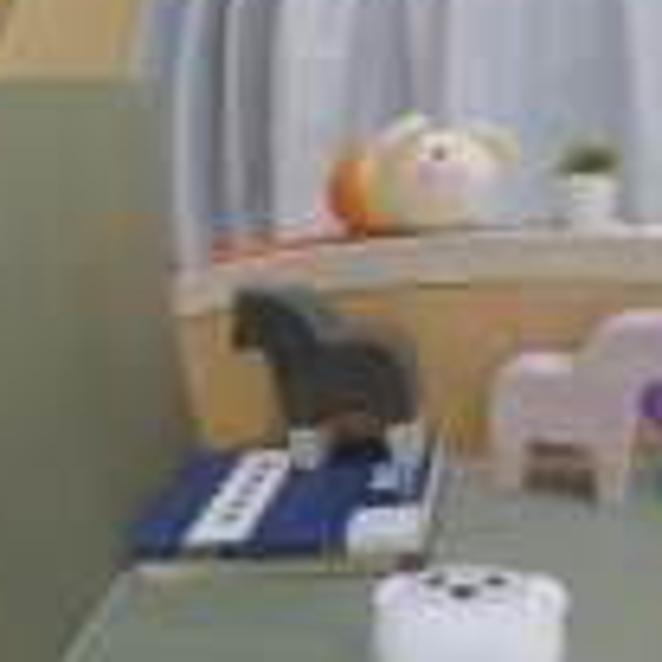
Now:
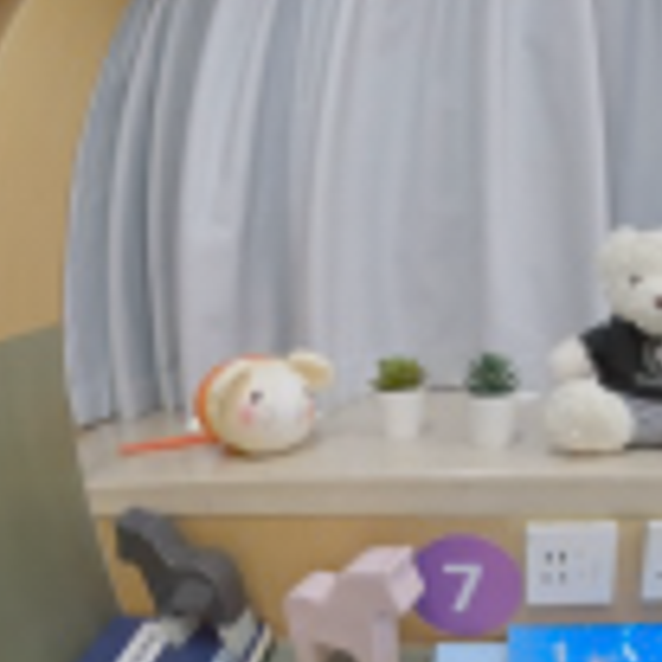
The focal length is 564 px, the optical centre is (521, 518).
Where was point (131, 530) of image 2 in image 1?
[267, 296]
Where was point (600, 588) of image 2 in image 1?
out of view
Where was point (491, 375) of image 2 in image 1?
out of view
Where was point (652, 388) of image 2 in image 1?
out of view
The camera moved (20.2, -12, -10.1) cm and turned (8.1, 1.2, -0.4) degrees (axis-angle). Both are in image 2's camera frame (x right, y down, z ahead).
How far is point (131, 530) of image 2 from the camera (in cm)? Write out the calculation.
In image 1: (267, 296)
Lens distortion: too large to triangulate
Estimated depth ≈ 46.3 cm
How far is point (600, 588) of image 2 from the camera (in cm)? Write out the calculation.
In image 1: out of view, so can't triangulate
Estimated depth ≈ 56.0 cm
